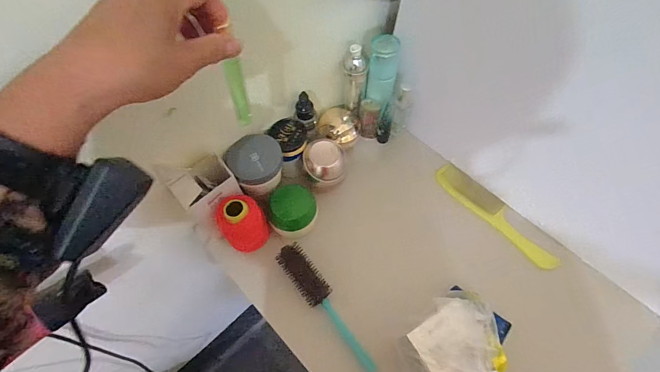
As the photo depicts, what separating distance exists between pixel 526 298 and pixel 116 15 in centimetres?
55.4

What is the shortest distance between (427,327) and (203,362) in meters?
0.90

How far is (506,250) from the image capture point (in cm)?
49.5

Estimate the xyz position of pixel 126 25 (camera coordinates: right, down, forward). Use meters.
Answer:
(-0.125, -0.098, 0.203)

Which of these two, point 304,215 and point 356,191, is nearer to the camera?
point 304,215

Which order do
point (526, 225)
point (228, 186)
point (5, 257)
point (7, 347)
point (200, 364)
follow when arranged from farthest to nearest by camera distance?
point (200, 364)
point (526, 225)
point (228, 186)
point (7, 347)
point (5, 257)

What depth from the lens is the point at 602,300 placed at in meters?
0.46

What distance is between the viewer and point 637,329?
1.438ft

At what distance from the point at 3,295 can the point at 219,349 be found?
1.00 meters

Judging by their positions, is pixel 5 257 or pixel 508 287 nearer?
pixel 5 257

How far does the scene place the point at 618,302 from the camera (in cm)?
45.1

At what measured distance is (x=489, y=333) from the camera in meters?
0.37

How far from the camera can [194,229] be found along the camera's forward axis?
1.689 feet

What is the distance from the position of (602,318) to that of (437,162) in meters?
0.31

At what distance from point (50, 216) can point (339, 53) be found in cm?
44.0

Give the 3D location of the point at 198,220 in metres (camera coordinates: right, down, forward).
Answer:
(-0.201, 0.053, 0.504)

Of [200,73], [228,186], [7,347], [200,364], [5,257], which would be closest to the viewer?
[5,257]

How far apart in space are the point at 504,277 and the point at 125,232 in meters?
0.54

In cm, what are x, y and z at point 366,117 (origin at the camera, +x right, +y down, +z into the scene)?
(6.2, -11.5, 55.9)

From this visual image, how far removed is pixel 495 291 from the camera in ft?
1.56

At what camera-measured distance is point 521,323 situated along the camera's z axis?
18.07 inches

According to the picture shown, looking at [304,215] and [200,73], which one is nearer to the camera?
[200,73]

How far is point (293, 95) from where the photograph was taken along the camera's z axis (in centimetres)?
49.1
